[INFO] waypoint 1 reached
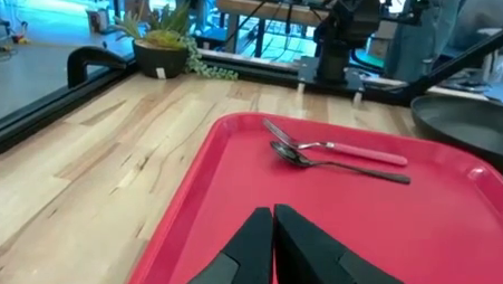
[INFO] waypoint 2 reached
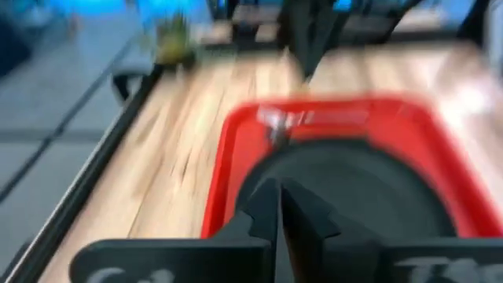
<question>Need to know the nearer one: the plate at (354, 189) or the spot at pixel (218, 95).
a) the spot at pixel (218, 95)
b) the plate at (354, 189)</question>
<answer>b) the plate at (354, 189)</answer>
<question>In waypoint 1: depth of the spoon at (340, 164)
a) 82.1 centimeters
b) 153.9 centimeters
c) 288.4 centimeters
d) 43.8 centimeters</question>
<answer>d) 43.8 centimeters</answer>
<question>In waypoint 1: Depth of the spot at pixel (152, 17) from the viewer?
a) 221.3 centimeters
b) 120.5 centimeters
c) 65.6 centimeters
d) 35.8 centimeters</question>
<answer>c) 65.6 centimeters</answer>
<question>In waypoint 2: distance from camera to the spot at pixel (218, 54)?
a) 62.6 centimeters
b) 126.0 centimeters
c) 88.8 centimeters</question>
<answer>a) 62.6 centimeters</answer>
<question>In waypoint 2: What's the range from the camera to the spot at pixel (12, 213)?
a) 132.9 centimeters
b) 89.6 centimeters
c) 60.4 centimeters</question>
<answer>a) 132.9 centimeters</answer>
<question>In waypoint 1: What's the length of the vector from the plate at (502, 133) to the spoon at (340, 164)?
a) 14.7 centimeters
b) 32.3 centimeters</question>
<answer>b) 32.3 centimeters</answer>
